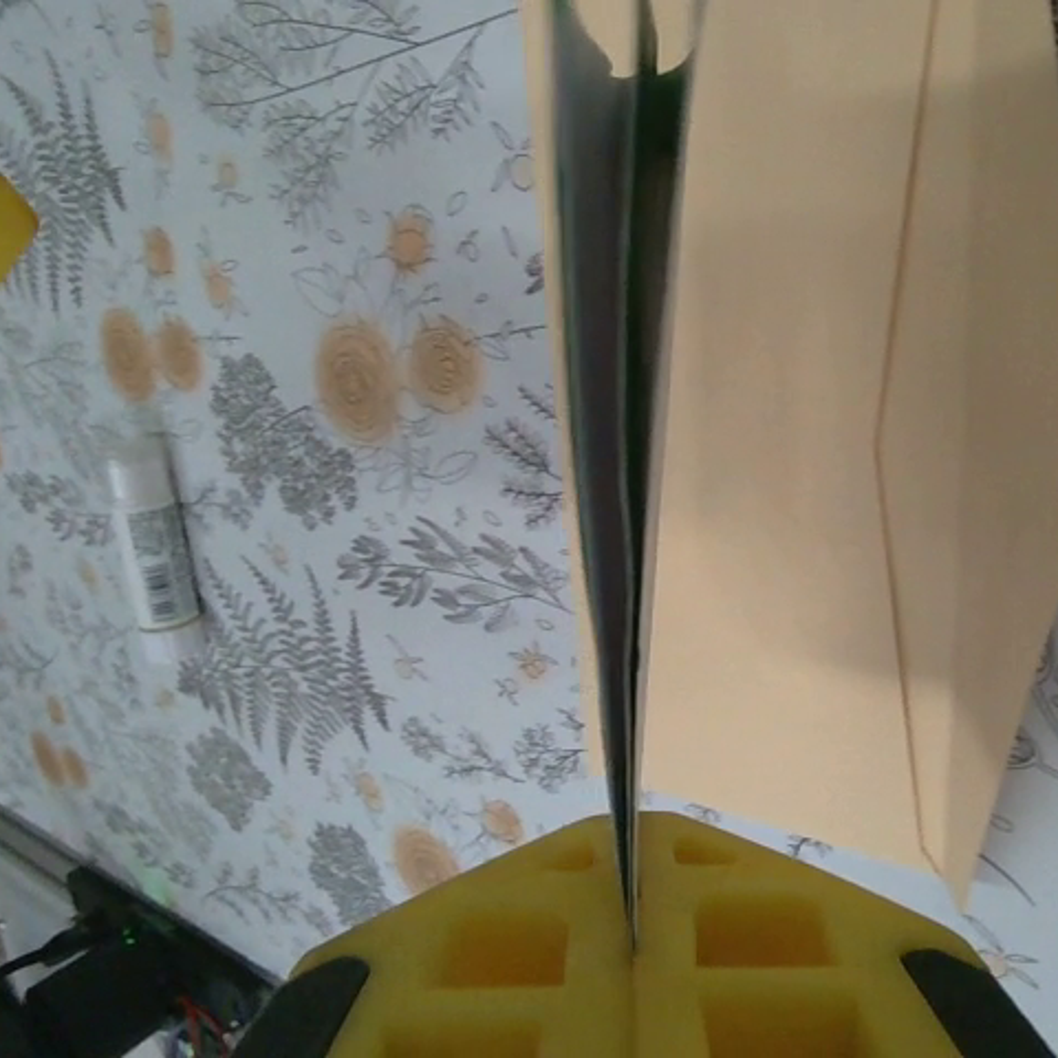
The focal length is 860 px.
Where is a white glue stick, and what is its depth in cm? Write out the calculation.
Location: (153, 538)
Edge pixels: (132, 440), (176, 661)
Span in the image = √((176 - 132)² + (661 - 440)²) = 225 px
Physical span ≈ 9.7 cm
Depth = focal length × physical span / span in the image = 860 × 9.7 / 225 = 37.1 cm
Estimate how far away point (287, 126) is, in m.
0.275
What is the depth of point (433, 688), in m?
0.310
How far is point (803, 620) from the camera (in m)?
0.217
